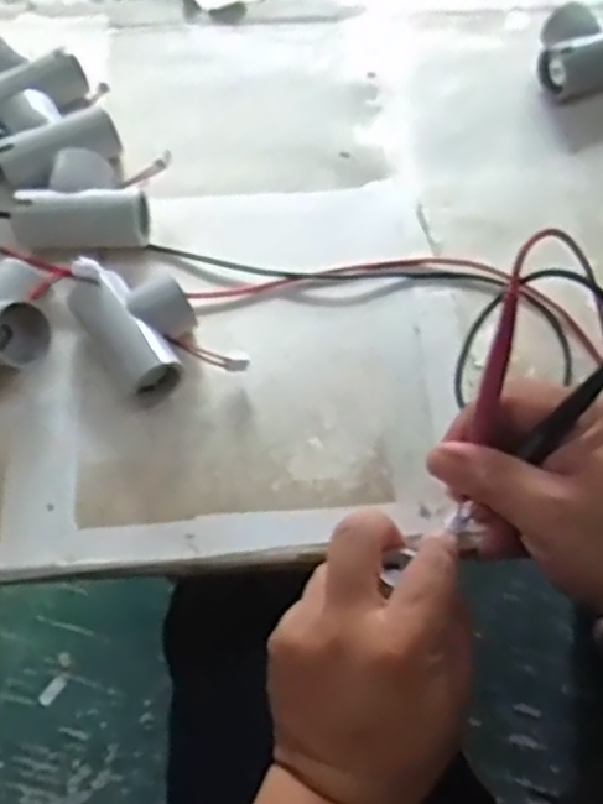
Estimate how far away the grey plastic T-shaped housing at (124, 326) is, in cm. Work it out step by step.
Edge pixels: (77, 259), (171, 386)
Physical span: about 8.6 cm
Span in pixels = sqrt((171 - 77)^2 + (386 - 259)^2) = 158 px
Focal length: about 870 px
Depth = focal length * physical span / span in pixels = 870 * 8.6 / 158 = 47.4 cm
